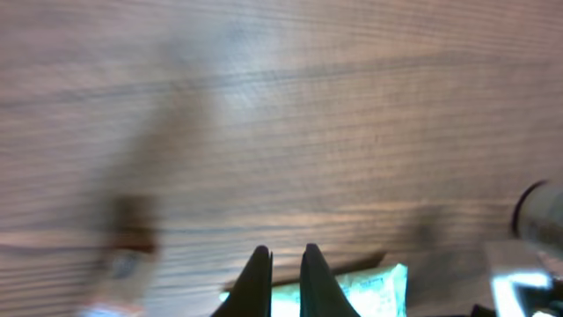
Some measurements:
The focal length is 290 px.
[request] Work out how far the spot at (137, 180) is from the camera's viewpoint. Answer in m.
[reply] Estimated at 0.176 m.
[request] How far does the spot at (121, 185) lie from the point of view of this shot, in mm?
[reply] I'd say 174 mm.
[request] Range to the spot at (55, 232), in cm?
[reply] Its depth is about 16.8 cm.
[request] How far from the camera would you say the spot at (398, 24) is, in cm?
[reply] Roughly 20.7 cm from the viewpoint.
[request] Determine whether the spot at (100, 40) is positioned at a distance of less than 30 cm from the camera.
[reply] Yes.
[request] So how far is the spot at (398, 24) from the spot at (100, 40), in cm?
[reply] About 19.5 cm, straight-line.
